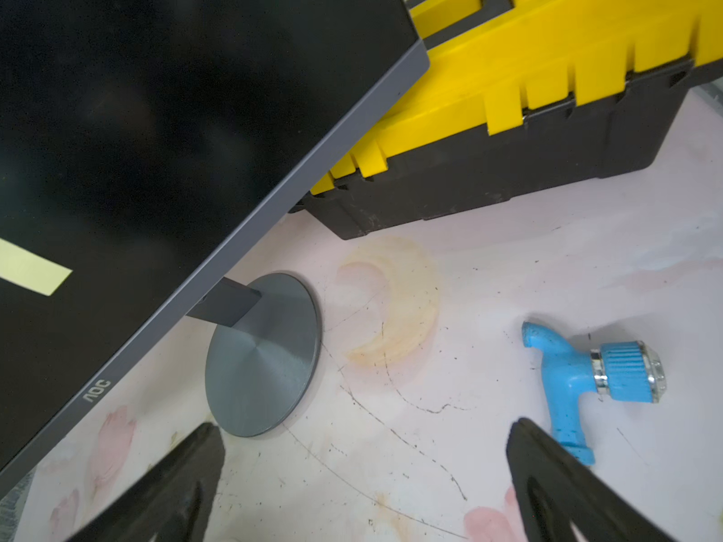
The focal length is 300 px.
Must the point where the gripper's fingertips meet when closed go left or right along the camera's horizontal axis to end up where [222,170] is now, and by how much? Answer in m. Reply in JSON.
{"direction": "left", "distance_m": 0.080}

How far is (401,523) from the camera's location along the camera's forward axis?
0.268 metres

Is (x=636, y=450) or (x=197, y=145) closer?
(x=197, y=145)

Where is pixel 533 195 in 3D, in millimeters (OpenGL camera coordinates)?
(180, 74, -317)

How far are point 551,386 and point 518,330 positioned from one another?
5.5 cm

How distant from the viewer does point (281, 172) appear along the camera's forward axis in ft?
0.614

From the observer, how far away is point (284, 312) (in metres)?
0.417

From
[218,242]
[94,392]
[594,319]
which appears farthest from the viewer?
[594,319]

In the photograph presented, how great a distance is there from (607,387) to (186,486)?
254mm

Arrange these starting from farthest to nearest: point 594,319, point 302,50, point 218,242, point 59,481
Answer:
point 59,481, point 594,319, point 218,242, point 302,50

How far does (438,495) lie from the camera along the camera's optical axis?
0.262 meters

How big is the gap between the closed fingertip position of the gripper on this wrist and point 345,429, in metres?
0.253

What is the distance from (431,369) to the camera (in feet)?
0.993

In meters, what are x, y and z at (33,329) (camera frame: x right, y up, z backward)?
(-0.198, -0.033, -0.183)

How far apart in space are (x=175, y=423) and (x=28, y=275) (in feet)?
1.248

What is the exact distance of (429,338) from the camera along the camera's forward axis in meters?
0.315

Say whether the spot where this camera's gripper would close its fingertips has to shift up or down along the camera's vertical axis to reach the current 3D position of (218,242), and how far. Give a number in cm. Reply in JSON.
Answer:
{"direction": "up", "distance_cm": 6.6}

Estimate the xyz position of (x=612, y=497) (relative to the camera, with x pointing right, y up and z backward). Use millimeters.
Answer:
(52, -44, -64)

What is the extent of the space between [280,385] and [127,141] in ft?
0.969

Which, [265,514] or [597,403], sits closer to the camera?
[597,403]

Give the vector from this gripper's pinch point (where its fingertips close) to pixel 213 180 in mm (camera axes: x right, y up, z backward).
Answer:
(-86, 98, -79)

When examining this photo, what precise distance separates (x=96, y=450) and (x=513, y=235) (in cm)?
73.2

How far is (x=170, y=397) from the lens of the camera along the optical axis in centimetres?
49.4

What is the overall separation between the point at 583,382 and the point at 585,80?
18.8 cm

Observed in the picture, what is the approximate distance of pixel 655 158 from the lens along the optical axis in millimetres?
275

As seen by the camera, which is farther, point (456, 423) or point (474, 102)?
point (456, 423)

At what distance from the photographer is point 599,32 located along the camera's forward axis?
6.64 inches
